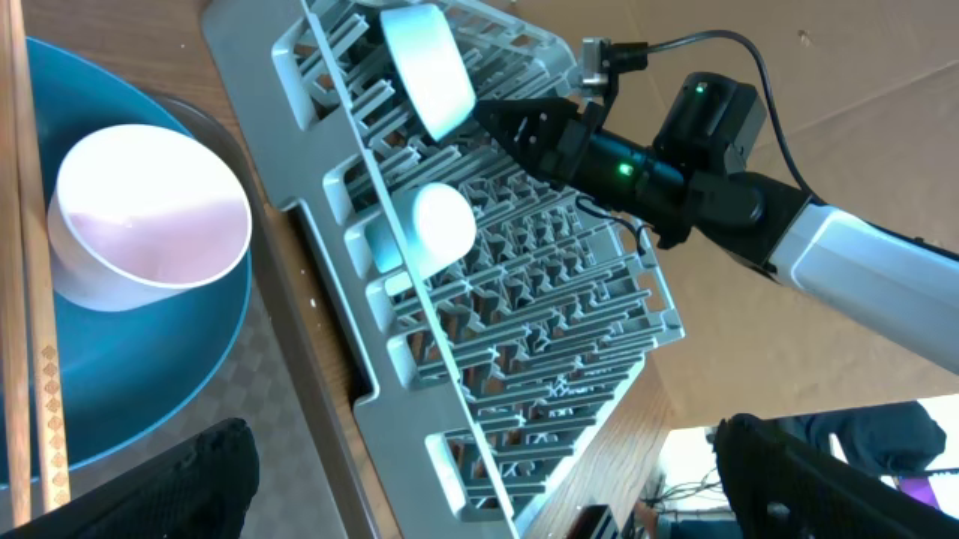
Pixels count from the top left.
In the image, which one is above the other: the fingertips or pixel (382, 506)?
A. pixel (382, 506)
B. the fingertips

B

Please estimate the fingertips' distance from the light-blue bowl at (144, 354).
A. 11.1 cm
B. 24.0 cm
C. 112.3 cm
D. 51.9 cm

B

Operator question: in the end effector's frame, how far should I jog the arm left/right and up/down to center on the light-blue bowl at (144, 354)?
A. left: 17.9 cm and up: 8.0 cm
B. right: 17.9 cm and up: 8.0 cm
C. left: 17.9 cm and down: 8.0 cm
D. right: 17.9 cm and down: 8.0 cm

C

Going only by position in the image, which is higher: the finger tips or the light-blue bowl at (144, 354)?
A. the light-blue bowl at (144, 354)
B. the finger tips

A

